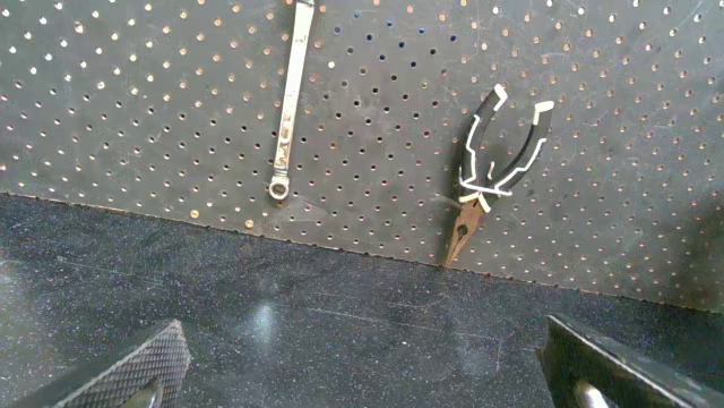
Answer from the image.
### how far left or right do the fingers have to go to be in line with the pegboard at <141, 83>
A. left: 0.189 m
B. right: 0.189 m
A

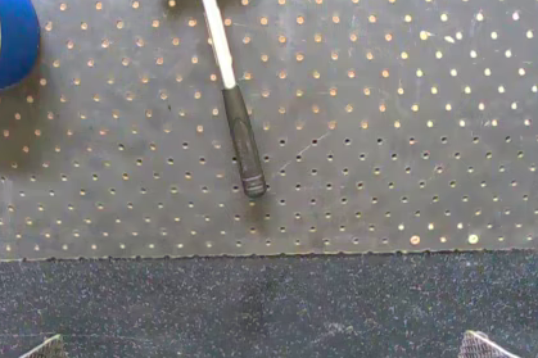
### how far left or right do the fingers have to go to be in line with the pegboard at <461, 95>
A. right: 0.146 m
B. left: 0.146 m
A

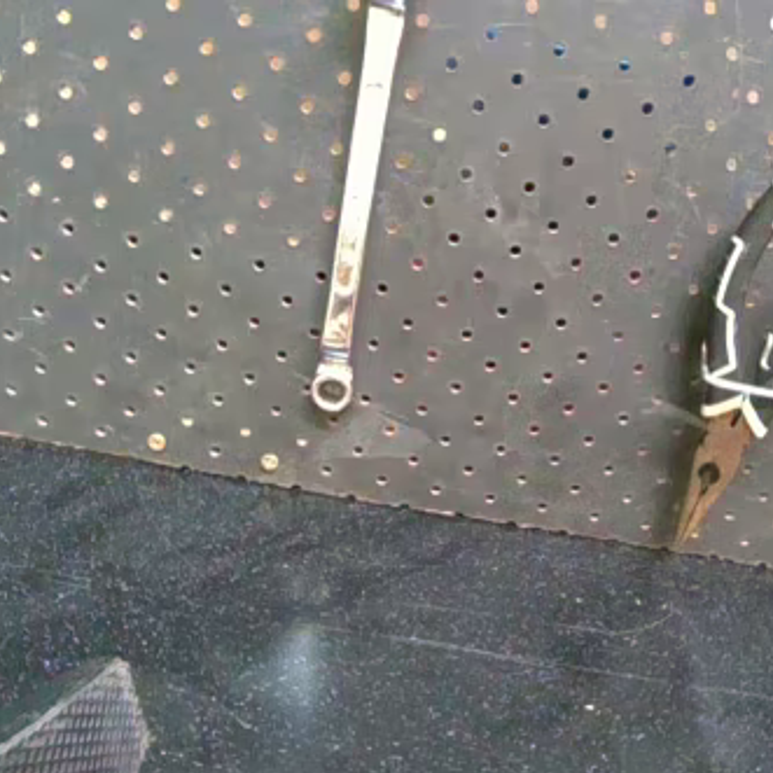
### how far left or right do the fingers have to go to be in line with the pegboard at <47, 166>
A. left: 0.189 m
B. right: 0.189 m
A

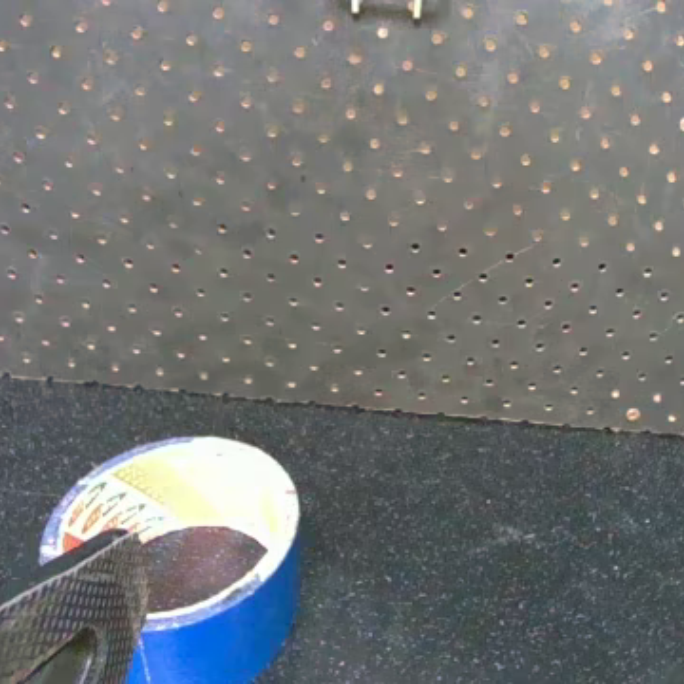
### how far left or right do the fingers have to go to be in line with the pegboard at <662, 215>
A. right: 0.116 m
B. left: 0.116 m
A

